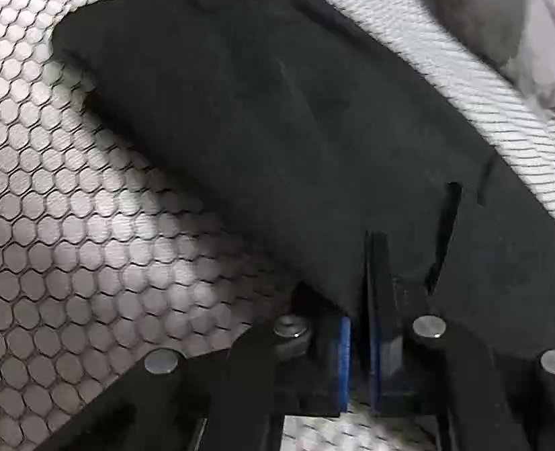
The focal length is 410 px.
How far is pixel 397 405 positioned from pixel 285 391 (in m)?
0.021

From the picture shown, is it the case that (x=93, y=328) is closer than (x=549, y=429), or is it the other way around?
(x=549, y=429)

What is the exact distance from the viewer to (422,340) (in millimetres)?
79

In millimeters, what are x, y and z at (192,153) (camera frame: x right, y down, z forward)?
(-26, -21, 122)

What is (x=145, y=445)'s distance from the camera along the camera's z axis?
2.37 inches

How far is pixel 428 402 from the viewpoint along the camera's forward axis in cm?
7.2

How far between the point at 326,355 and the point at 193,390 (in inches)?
1.11

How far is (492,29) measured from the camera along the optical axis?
31.3 centimetres

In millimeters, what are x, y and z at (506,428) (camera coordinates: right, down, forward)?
(33, 34, 53)

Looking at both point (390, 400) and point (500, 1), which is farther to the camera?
point (500, 1)

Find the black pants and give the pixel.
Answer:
(271, 91)

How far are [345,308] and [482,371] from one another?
0.131 ft

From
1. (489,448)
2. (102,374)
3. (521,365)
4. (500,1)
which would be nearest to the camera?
(489,448)

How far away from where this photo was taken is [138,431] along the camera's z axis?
63mm

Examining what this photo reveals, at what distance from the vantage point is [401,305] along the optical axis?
0.094 meters

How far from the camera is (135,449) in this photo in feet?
0.195

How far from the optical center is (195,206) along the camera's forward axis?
14.6 centimetres

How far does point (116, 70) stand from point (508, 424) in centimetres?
13.8
